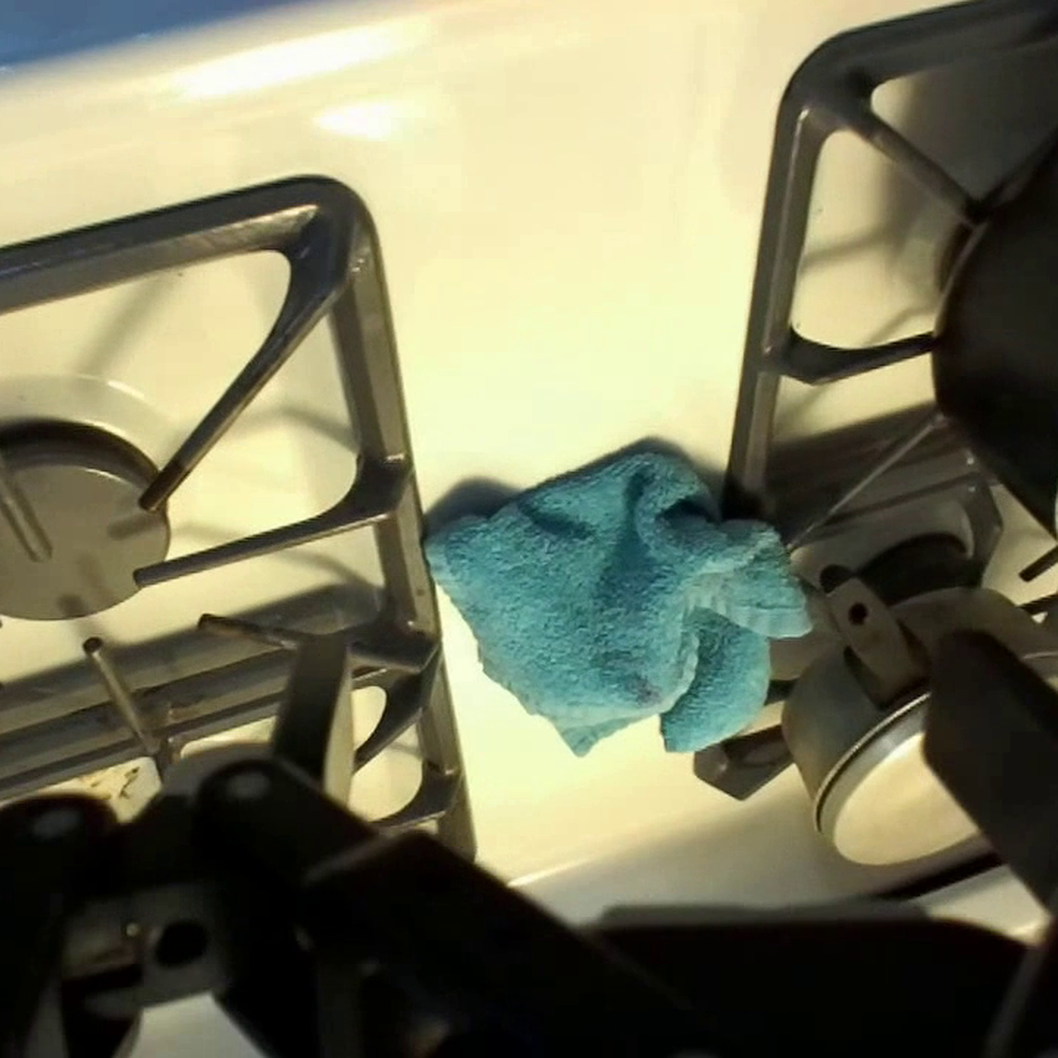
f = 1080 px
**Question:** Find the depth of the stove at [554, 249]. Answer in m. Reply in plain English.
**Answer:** Seen from the camera, the stove at [554, 249] lies at a depth of 0.362 m.

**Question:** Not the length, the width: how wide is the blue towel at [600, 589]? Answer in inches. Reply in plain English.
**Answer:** The span of the blue towel at [600, 589] from edge to edge is 5.6 in.

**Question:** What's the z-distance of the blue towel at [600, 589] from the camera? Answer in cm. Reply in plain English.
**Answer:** The blue towel at [600, 589] lies at roughly 46.5 cm from the camera.

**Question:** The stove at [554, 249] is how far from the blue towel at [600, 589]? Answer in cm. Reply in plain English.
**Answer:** From the blue towel at [600, 589] to the stove at [554, 249] it is 16.1 cm.

